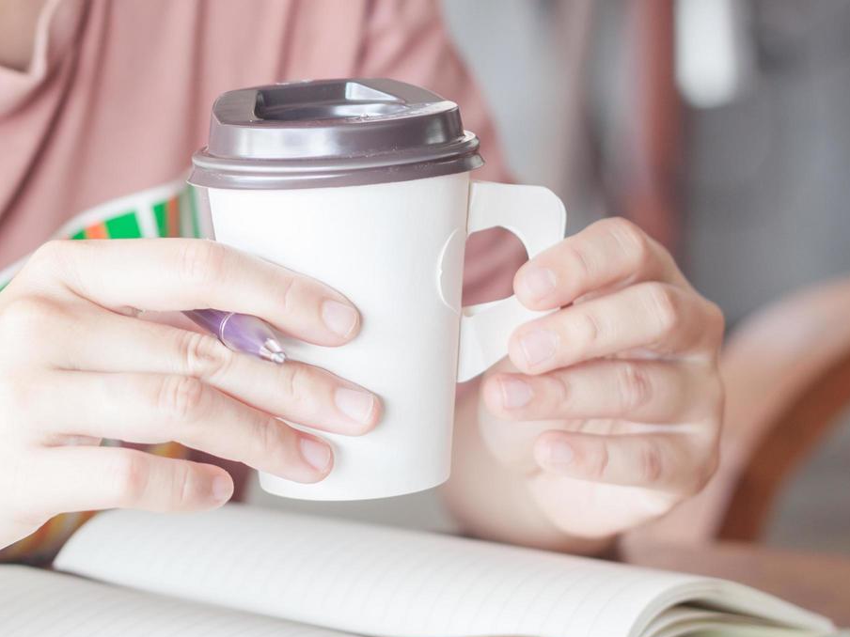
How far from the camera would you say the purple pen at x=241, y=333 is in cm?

63.7 centimetres

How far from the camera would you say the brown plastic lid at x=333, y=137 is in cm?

59.5 centimetres

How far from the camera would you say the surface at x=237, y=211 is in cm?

62.0 centimetres

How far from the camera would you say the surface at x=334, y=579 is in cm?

78.6 centimetres

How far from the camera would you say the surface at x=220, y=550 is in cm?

82.4 centimetres

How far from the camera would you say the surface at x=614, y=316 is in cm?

72.1 centimetres

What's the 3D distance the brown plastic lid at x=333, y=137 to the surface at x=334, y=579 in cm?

23.3 centimetres

